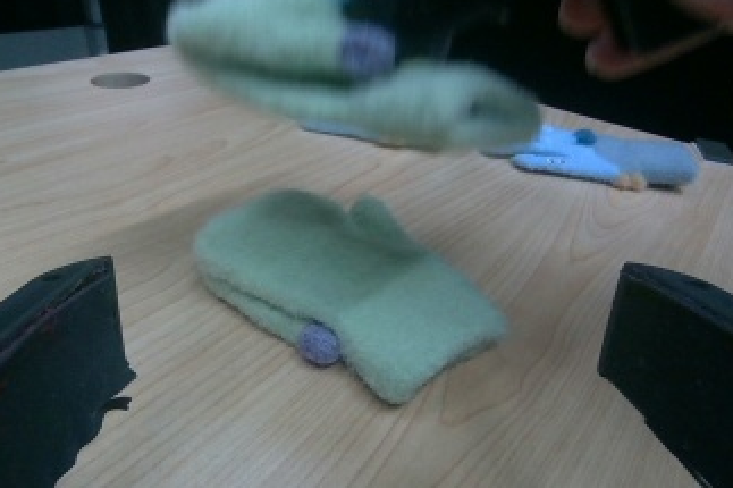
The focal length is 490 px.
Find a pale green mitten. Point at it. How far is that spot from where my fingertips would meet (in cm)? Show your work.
Where the fingertips would meet: pixel (357, 294), depth ≈ 11.4 cm
Pale green mitten: pixel (346, 289), depth ≈ 17.9 cm
Ahead = object depth − fingertip depth = 17.9 − 11.4 = 6.5 cm
Right of the fingertips ≈ 0.1 cm
Down from the fingertips ≈ 0.3 cm
Distance = √(ahead² + right² + down²) = √(6.5² + 0.1² + 0.3²) = 6.5 cm
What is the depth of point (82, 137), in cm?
32.5
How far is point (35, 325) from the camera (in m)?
0.07
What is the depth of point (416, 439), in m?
0.15
